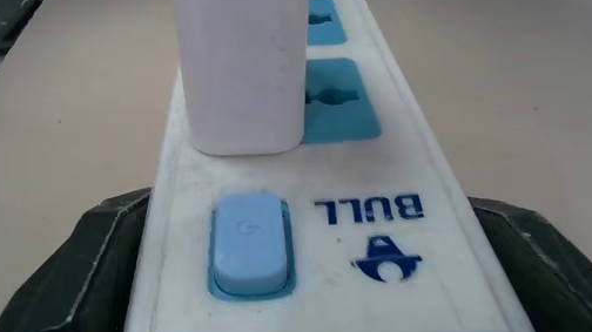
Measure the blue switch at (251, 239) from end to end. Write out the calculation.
Actual size ≈ 1.7 cm
Opposite edges: (251, 192), (251, 298)
Size in the image = 298 - 192 = 106 px
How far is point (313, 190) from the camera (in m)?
0.079
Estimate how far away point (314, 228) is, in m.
0.073
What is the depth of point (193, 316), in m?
0.063
